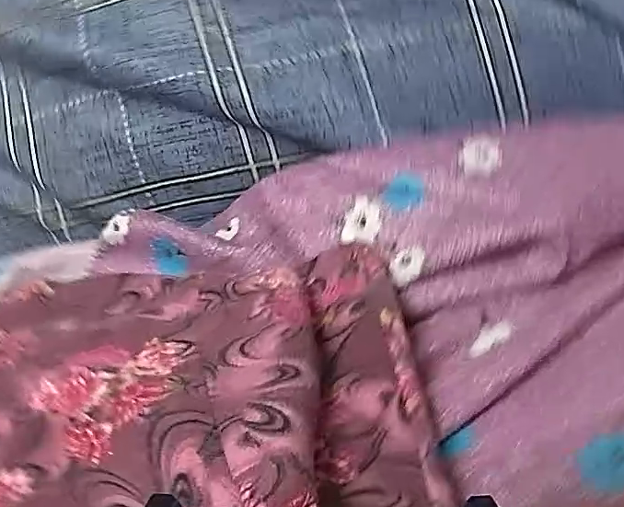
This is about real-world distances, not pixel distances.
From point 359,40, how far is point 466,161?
0.319 feet

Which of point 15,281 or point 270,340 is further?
point 15,281

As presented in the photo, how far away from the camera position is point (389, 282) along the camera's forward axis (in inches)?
9.23

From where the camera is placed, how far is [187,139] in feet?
1.11

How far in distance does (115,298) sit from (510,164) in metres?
0.20

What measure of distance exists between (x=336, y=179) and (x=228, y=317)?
0.384 ft

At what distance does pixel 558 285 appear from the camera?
0.758 ft

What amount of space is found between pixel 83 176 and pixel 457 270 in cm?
24.3

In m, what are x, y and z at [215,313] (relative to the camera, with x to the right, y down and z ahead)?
(-0.037, 0.023, 0.215)

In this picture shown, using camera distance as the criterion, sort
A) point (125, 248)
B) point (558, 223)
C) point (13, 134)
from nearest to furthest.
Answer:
point (558, 223), point (125, 248), point (13, 134)

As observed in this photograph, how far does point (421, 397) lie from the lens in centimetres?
18.5

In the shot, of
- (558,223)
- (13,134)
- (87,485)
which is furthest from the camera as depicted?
(13,134)

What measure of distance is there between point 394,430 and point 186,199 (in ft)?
0.74

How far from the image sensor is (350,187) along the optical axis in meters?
0.29

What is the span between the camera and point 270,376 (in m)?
0.18

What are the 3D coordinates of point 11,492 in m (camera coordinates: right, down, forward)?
(-0.109, 0.081, 0.169)

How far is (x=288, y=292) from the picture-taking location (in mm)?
222

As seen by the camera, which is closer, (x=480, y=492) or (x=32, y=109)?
(x=480, y=492)

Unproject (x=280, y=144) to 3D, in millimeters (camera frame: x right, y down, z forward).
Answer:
(-19, -65, 333)

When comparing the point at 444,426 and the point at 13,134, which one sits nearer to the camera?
the point at 444,426

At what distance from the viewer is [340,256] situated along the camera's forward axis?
259 mm

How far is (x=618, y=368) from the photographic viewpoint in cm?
18.9

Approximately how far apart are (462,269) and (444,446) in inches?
3.41
